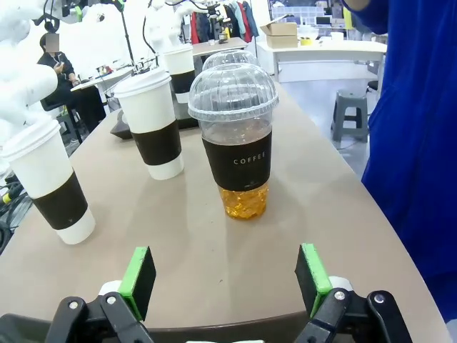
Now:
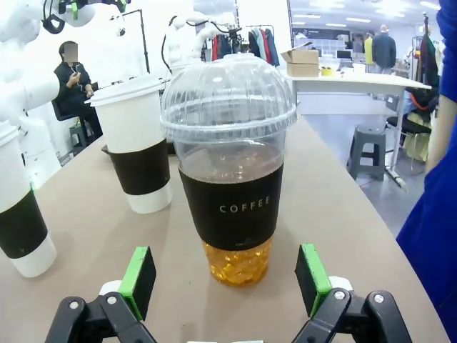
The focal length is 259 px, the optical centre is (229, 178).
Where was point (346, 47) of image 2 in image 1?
[325, 13]
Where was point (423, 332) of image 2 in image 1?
[385, 246]
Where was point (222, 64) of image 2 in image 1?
[230, 70]
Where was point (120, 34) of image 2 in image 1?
[99, 20]
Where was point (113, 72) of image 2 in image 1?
[95, 58]
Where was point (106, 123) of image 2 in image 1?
[128, 111]
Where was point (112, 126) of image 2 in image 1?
[133, 113]
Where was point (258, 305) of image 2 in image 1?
[263, 231]
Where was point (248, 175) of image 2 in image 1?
[249, 139]
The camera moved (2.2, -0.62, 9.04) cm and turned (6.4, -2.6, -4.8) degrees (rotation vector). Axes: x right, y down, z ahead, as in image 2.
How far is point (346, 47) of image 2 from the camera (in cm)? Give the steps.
Same point in image 1: (325, 13)
Lens distortion: too large to triangulate
Depth ≈ 467.8 cm
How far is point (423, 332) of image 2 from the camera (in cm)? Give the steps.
Same point in image 1: (385, 246)
Lens distortion: too large to triangulate
Depth ≈ 13.7 cm
